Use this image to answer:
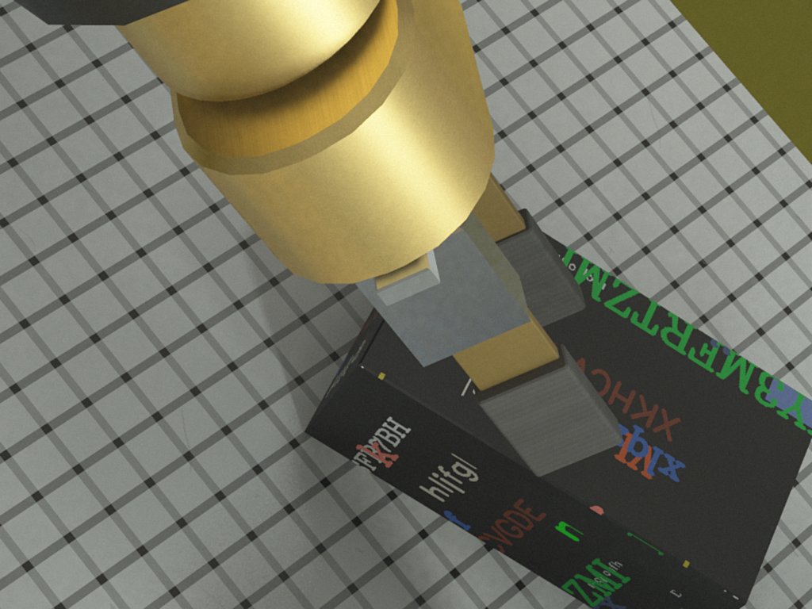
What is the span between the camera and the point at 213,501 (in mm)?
804

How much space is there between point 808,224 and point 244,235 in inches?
10.08

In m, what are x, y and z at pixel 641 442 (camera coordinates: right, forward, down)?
(0.085, 0.804, 0.050)

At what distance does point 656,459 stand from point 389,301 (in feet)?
1.153

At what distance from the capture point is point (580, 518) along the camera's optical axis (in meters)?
0.793

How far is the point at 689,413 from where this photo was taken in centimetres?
81.7

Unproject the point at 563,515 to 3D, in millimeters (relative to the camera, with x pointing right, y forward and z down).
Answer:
(56, 797, 75)

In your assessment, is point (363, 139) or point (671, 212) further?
point (671, 212)

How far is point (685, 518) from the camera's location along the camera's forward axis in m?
0.797

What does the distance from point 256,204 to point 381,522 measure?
1.275ft

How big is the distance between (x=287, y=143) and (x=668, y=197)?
1.706ft

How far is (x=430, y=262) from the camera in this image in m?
0.466

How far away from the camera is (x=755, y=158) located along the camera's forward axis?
3.166ft

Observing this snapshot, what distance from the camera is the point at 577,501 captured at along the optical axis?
0.785 metres

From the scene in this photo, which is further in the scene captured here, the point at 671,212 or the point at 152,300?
the point at 671,212

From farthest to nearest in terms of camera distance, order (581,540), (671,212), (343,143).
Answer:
1. (671,212)
2. (581,540)
3. (343,143)

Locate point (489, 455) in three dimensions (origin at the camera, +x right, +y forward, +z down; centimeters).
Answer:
(2.9, 78.7, 5.3)

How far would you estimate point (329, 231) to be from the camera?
0.453m

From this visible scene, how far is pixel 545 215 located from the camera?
91.2cm

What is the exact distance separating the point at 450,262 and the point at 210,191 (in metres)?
0.390

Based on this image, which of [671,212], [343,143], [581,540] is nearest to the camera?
[343,143]

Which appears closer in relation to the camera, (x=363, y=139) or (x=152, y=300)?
(x=363, y=139)

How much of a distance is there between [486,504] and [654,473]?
62 millimetres
